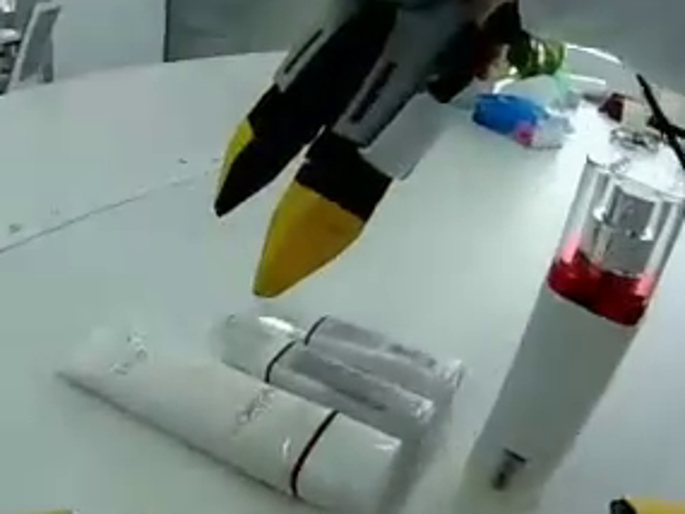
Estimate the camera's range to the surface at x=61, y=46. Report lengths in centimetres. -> The depth is 234cm.
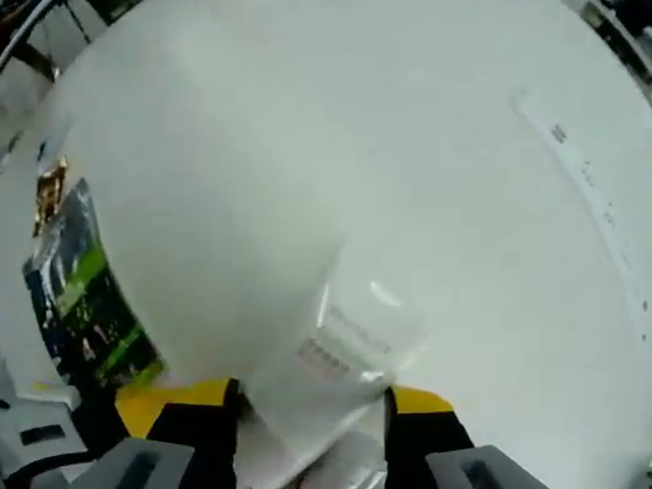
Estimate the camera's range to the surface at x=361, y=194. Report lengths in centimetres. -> The depth is 13cm.
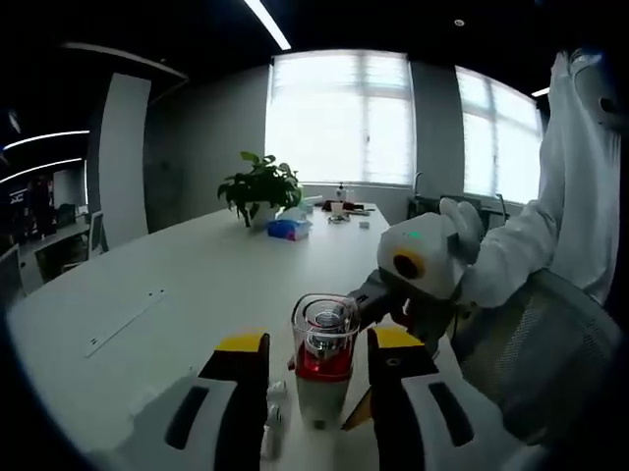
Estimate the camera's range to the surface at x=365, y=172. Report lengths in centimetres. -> The depth is 231cm.
